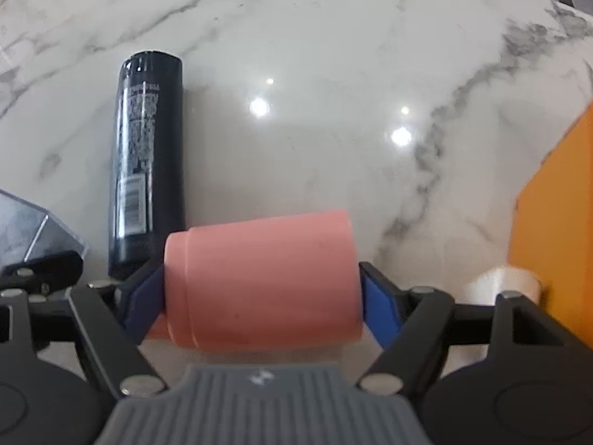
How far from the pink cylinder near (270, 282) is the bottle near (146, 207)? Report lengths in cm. 7.6 cm
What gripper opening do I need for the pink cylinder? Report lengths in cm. 4.6 cm
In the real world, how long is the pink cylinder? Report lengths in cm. 6.6 cm
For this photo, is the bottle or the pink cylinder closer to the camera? the pink cylinder
